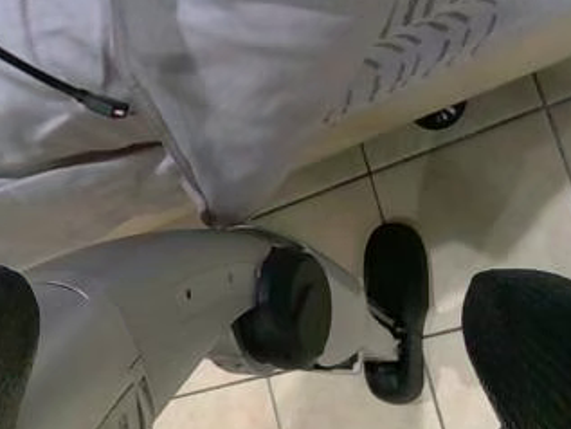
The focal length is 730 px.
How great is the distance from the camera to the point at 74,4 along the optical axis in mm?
376

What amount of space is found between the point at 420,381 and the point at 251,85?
0.476 metres

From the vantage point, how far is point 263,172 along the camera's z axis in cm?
40.6

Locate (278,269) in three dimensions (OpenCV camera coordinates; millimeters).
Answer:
(-5, 32, 427)

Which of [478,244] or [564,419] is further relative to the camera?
[478,244]

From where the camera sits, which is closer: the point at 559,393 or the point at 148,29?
the point at 559,393

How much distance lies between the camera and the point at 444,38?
45.7cm

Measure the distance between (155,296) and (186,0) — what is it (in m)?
0.135

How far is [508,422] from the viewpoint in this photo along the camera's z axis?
9.7 cm

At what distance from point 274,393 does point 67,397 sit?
1.874ft

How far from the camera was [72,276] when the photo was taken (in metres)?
0.312

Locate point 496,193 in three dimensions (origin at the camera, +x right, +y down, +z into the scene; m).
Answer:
(0.200, -0.019, 0.724)

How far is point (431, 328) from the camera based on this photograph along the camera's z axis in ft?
2.455

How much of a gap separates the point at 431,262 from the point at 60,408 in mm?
536

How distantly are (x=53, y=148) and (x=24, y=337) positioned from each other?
38.4cm

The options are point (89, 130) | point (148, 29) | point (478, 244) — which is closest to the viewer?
point (148, 29)

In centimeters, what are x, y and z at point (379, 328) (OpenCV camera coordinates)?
(8.6, 10.7, 68.9)

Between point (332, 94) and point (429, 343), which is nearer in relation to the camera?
point (332, 94)

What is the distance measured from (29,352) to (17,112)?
1.191 ft

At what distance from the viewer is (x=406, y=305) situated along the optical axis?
73.2 centimetres

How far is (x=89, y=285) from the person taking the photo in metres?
0.308

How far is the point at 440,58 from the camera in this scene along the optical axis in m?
0.478

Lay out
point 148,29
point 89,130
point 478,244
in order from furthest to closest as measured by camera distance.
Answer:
point 478,244, point 89,130, point 148,29
